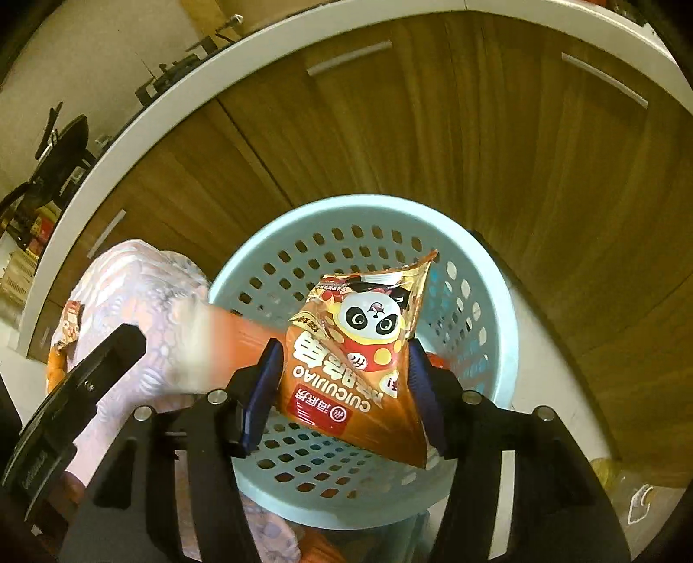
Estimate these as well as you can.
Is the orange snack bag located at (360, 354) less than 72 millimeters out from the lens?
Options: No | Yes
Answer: No
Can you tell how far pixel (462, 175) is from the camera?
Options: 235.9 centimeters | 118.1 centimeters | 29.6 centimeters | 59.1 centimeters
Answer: 59.1 centimeters
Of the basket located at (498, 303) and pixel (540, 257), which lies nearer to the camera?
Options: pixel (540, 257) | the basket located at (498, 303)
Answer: the basket located at (498, 303)
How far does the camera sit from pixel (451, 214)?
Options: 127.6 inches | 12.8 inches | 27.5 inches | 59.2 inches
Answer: 27.5 inches
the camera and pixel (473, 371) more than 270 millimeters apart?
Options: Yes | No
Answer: No
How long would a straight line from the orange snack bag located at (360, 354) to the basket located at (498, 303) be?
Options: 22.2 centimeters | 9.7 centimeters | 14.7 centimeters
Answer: 9.7 centimeters
